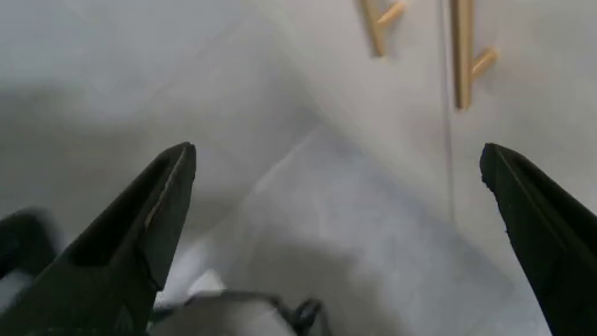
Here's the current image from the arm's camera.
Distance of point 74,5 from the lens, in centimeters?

Maybe 50.6 cm.

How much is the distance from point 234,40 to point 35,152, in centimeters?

Just about 36.8 cm.

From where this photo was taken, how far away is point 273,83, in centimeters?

It's about 79.0 cm away.

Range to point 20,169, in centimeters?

62.2 cm from the camera.

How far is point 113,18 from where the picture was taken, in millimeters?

543 mm from the camera.

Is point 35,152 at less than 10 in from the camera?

No.

